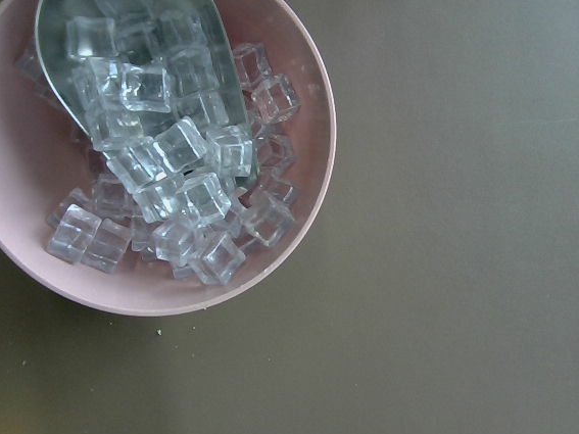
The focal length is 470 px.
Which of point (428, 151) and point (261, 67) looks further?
point (428, 151)

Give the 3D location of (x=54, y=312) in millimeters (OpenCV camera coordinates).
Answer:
(-171, 70, 339)

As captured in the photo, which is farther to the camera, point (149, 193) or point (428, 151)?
point (428, 151)

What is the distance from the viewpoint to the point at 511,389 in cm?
37.9

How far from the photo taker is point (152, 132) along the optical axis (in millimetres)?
263

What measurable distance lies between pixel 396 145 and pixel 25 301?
0.978 feet

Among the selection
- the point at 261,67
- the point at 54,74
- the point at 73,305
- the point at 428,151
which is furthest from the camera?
the point at 428,151

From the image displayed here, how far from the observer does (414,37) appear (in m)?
0.36

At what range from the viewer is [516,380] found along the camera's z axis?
38.0cm

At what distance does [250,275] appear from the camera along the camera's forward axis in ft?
0.87

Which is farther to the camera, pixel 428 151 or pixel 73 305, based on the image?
pixel 428 151

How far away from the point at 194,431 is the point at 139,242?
0.16 meters

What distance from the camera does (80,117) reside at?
25.6 cm

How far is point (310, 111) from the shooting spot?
0.940ft

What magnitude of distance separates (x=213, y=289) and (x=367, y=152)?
0.17m

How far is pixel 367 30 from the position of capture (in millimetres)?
359

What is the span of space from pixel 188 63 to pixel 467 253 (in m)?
0.25

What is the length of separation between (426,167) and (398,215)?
0.140 ft

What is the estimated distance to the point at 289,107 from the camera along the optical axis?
0.30 metres

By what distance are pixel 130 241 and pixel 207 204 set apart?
6.9cm

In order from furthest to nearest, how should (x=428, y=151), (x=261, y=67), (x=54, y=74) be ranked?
(x=428, y=151), (x=261, y=67), (x=54, y=74)

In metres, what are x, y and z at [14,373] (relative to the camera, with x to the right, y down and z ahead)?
(-0.199, 0.113, 0.337)

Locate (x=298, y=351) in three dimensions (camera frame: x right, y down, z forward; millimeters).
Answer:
(7, 103, 360)
